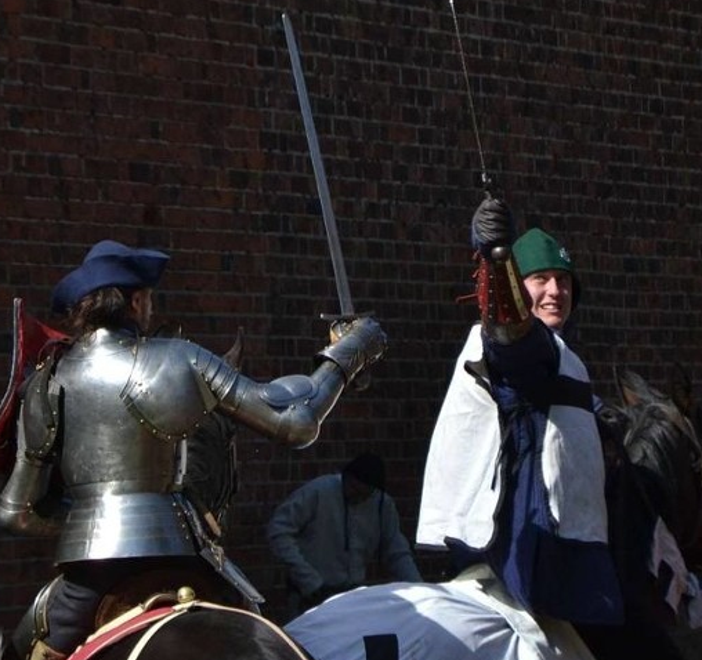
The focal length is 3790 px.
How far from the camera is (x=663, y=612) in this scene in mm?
10620

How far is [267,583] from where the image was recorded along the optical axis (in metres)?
19.0

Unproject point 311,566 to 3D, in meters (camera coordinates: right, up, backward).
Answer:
(-0.19, -1.15, -18.36)

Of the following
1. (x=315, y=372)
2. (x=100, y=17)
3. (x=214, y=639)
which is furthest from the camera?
(x=100, y=17)

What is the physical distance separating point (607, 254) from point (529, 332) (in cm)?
1356

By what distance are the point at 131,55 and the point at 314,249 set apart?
1954mm

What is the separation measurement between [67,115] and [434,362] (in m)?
4.13

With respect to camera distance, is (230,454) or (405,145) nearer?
(230,454)

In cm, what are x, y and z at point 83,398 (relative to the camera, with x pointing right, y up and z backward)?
(-64, -16, -910)

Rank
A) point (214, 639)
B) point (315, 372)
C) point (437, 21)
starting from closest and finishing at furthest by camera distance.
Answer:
1. point (214, 639)
2. point (315, 372)
3. point (437, 21)

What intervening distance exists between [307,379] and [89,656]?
3.41 feet

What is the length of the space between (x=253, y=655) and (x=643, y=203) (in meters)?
16.2

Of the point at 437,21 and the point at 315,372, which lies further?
the point at 437,21

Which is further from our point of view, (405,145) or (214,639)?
(405,145)

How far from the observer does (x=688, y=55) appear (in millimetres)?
24675

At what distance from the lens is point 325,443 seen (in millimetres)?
19889

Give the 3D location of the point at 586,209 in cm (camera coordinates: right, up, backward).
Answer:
(143, 73, -2300)

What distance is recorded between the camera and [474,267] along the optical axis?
21.3 metres

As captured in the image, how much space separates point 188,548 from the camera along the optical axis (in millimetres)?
9014

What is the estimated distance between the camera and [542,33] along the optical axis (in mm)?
22646

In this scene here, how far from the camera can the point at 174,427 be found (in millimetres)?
8976

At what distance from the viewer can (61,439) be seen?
9282mm

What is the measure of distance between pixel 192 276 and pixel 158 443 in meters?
9.52
